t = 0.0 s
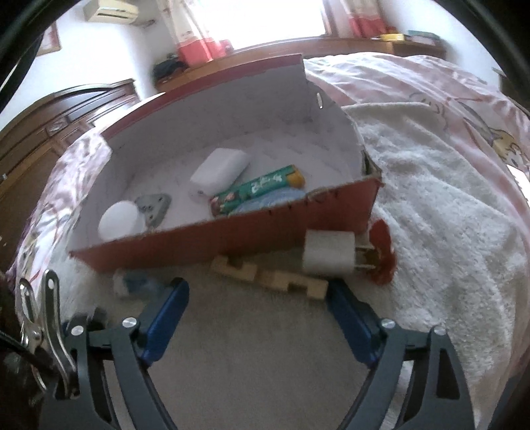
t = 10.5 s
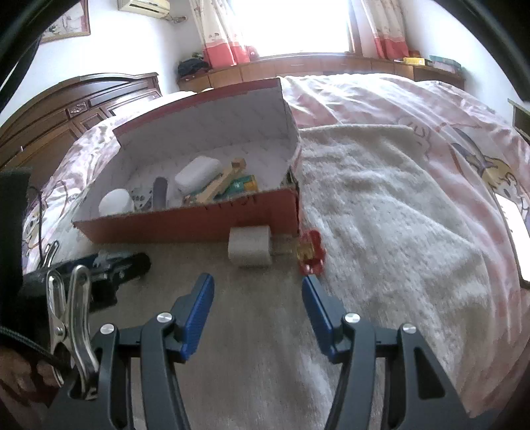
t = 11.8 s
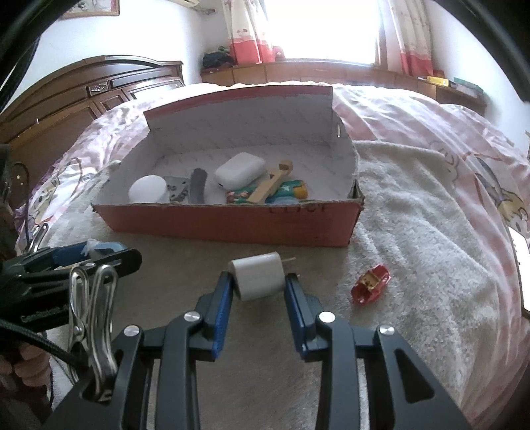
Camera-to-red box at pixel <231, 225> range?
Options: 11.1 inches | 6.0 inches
6.0 inches
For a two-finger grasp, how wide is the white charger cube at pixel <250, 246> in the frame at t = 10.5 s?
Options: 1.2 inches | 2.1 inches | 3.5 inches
1.2 inches
